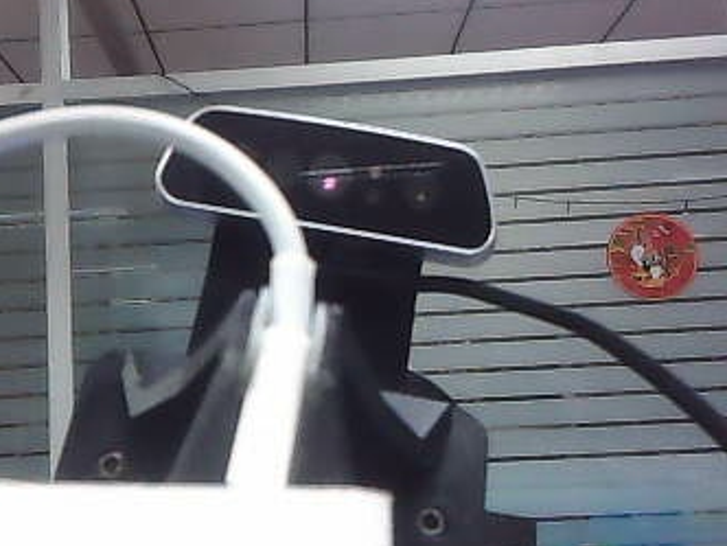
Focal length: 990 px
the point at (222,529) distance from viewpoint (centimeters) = 8.6
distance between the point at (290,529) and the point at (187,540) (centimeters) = 0.9
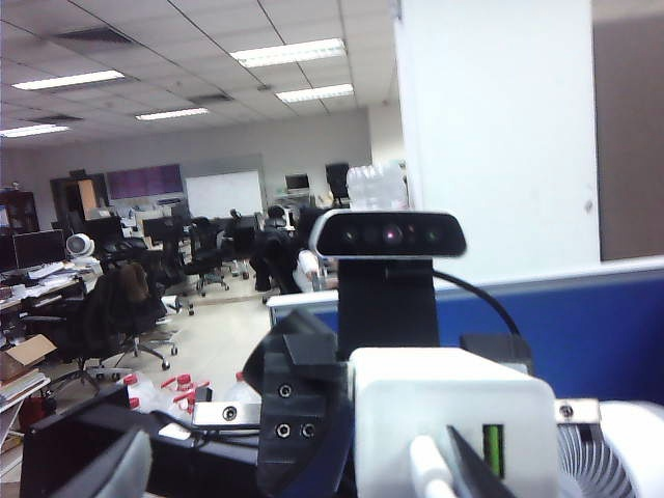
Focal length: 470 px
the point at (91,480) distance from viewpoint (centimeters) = 7.6
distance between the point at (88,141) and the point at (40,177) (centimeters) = 72.9
